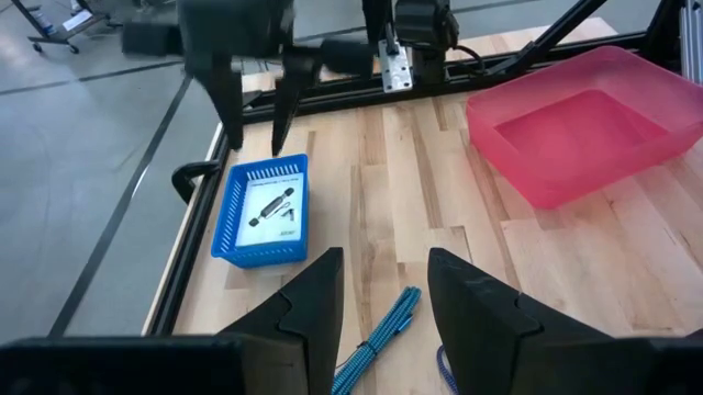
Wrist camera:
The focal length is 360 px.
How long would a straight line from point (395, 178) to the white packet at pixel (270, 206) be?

approx. 18.6 cm

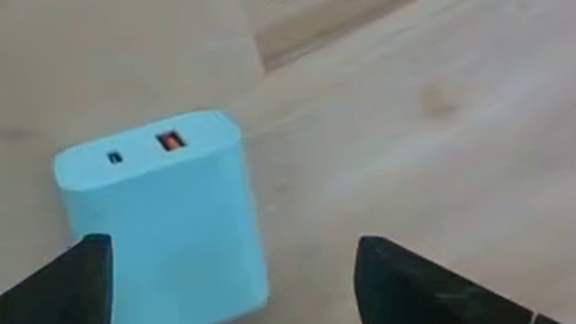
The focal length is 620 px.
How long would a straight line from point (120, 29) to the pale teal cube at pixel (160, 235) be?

approx. 5.0 cm

